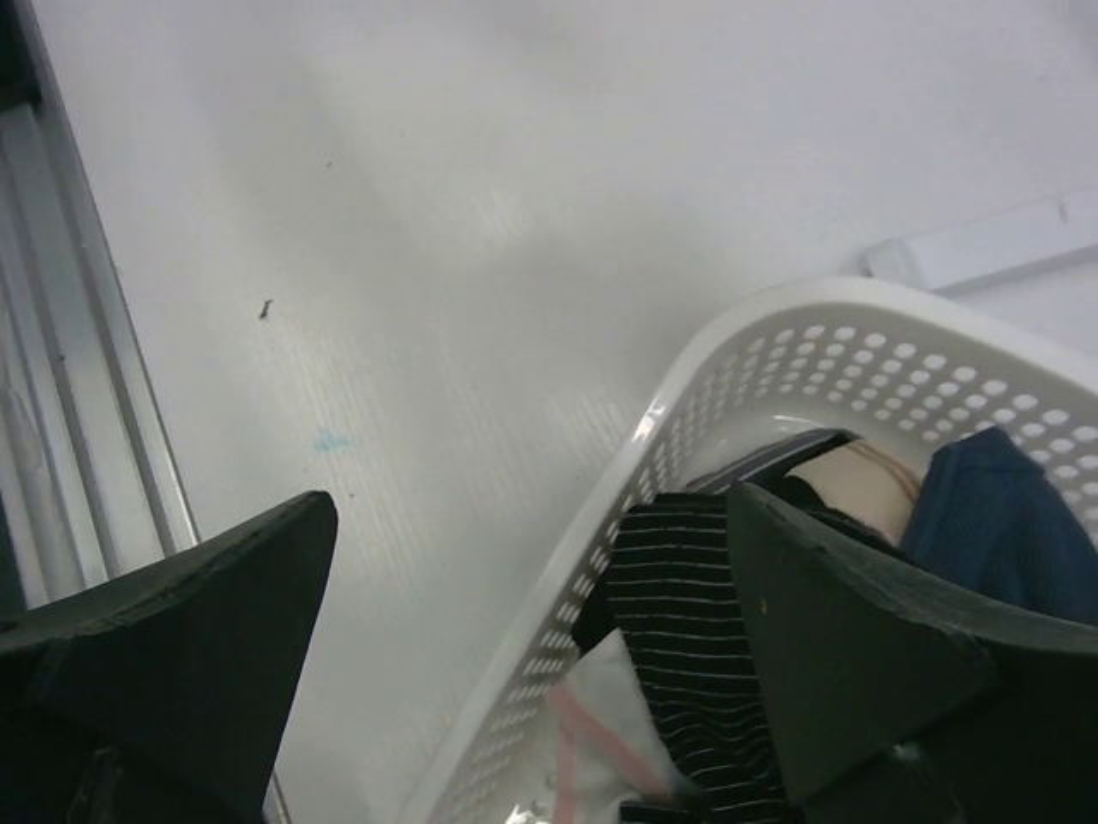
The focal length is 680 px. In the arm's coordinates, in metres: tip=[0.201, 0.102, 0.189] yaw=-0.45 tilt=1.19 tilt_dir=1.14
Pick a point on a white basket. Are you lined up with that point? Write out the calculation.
White basket: pixel (894, 364)
Going straight down, the gripper lands at: (552, 552)
Offset right in the image: about 0.138 m
Offset up in the image: about 0.075 m
Image right, in the arm's axes = (cos(yaw), sin(yaw)) = (cos(-0.45), sin(-0.45)) = (0.900, -0.435)
Image up, in the arm's axes = (-sin(yaw), cos(yaw)) = (0.435, 0.900)
Move = offset right * image right + offset up * image up = 0.138 * (0.900, -0.435) + 0.075 * (0.435, 0.900) = (0.157, 0.007) m
Goal = tip + move = (0.201, 0.102) + (0.157, 0.007) = (0.358, 0.109) m
Distance to move = sqrt(0.157^2 + 0.007^2) = 0.157 m
Lined up (within 0.02 m)? 0.157 >= 0.02, so no
